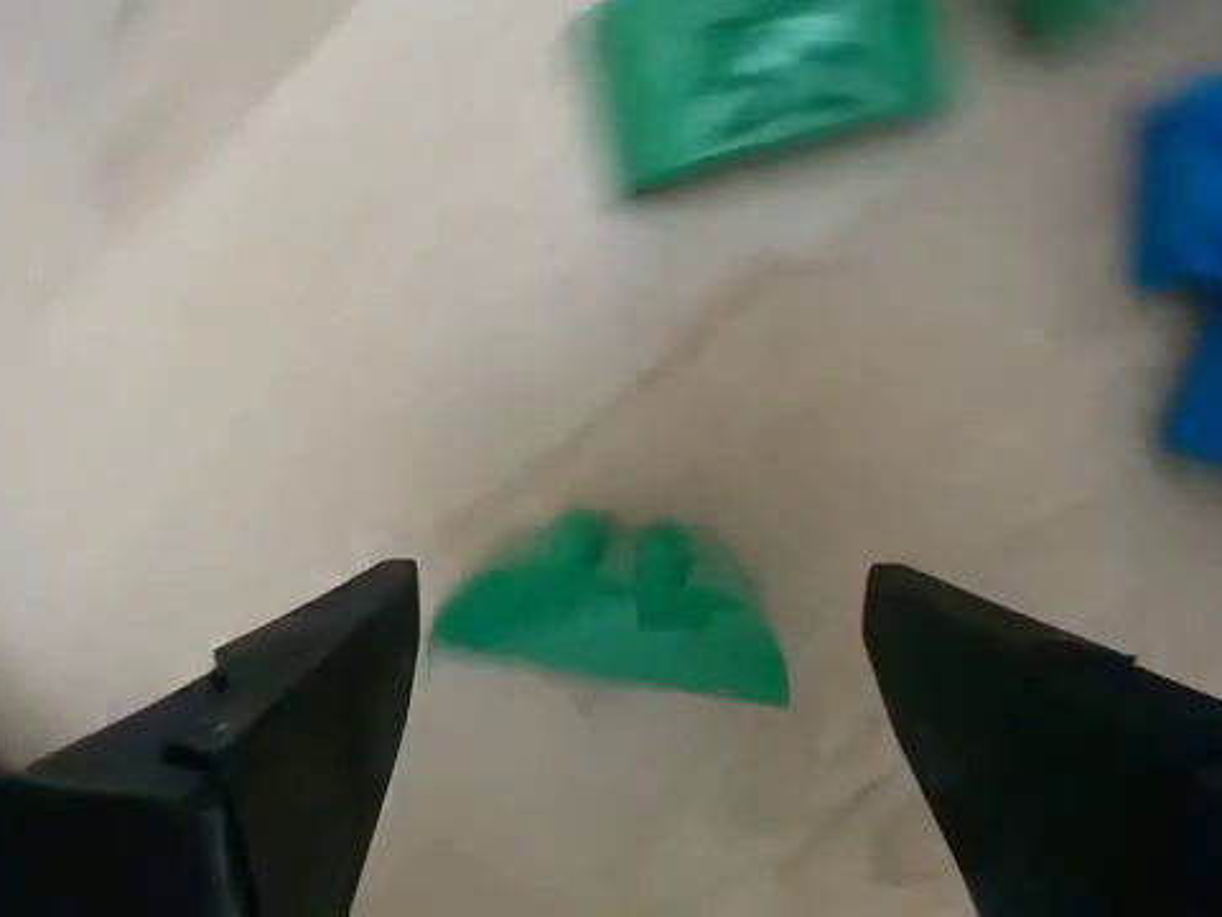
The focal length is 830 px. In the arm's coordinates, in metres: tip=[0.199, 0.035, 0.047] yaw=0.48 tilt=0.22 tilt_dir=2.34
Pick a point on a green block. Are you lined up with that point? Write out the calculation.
Green block: at (619, 612)
Going straight down, the gripper lands at: (630, 513)
Error right in the picture ≈ -0.002 m
Error up in the picture ≈ -0.013 m
Picture right, in the arm's axes = (cos(yaw), sin(yaw)) = (cos(0.48), sin(0.48)) = (0.887, 0.462)
Picture up, in the arm's axes = (-sin(yaw), cos(yaw)) = (-0.462, 0.887)
Move = error right × picture right + error up × picture up = -0.002 × (0.887, 0.462) + (-0.013) × (-0.462, 0.887) = (0.004, -0.012) m
New position = tip + move = (0.199, 0.035) + (0.004, -0.012) = (0.203, 0.023) m
Length of the move = √(0.004² + (-0.012)²) = 0.013 m
Lined up (within 0.02 m)? 0.013 < 0.02, so yes
